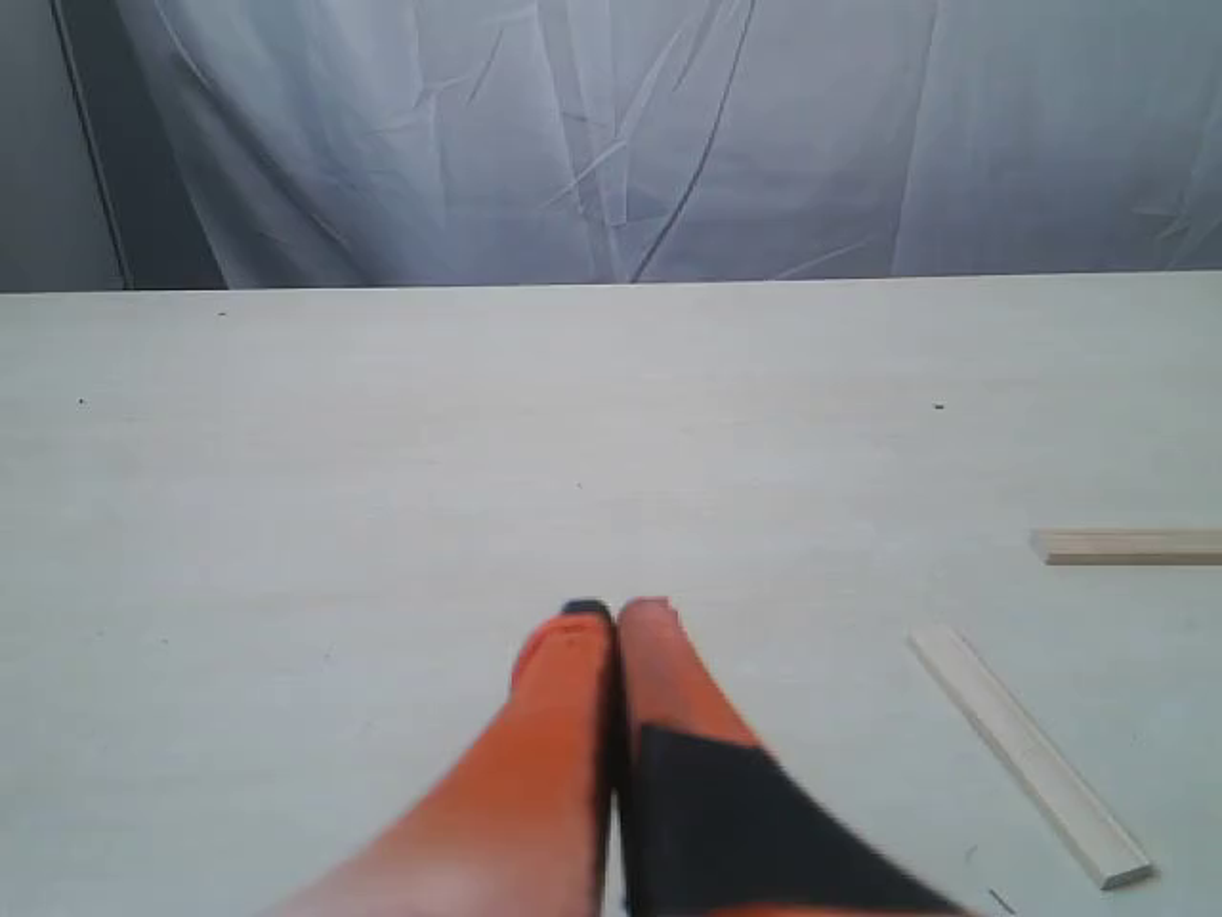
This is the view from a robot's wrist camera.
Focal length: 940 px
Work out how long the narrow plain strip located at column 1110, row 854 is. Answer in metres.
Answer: 0.111 m.
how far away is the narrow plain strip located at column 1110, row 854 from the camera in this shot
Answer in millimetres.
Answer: 297 mm.
